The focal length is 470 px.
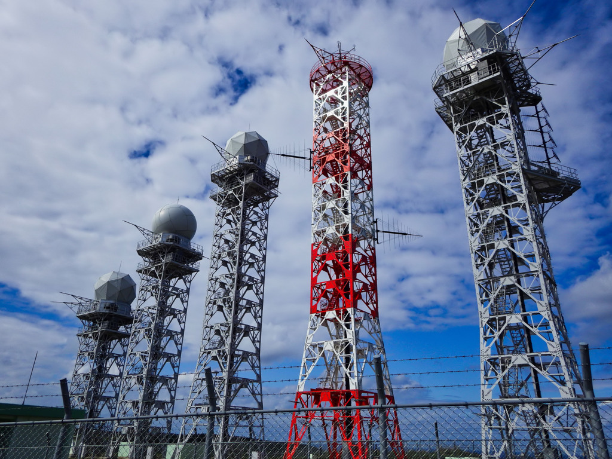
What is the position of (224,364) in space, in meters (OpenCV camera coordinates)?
(-6.23, 10.29, 35.56)

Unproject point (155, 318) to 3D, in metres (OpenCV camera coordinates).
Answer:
(-14.45, 8.50, 44.59)

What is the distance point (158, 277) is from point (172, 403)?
1211 cm

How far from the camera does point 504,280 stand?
81.7ft

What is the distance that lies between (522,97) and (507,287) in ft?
41.7

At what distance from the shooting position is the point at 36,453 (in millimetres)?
15141

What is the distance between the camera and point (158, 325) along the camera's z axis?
44.8 metres

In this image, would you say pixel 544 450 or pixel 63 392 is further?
pixel 63 392

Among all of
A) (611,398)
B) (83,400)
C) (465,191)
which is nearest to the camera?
(611,398)

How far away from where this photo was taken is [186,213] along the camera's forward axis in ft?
162

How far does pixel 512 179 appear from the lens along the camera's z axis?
26.6 meters

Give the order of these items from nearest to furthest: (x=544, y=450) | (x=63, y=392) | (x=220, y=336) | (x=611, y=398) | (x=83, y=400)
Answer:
1. (x=611, y=398)
2. (x=544, y=450)
3. (x=63, y=392)
4. (x=220, y=336)
5. (x=83, y=400)

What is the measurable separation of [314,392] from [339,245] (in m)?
9.23

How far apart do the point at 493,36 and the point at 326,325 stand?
20.9 meters

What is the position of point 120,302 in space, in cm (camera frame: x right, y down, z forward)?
(-2251, 888, 5650)

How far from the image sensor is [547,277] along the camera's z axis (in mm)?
25141

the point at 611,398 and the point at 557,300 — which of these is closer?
the point at 611,398

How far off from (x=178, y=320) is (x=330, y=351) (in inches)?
931

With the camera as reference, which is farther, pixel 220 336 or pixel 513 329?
pixel 220 336

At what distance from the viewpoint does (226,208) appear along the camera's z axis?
140 feet

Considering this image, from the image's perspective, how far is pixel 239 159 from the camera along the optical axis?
136 feet

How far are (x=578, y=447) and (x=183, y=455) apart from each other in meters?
29.1

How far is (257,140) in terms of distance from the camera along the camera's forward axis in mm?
43312
